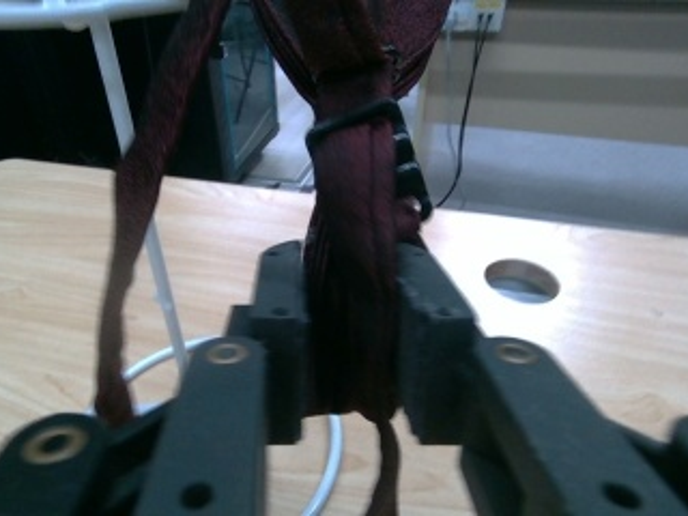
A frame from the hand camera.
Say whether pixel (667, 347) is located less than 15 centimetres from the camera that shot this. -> no
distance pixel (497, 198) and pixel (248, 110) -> approx. 1206 millimetres
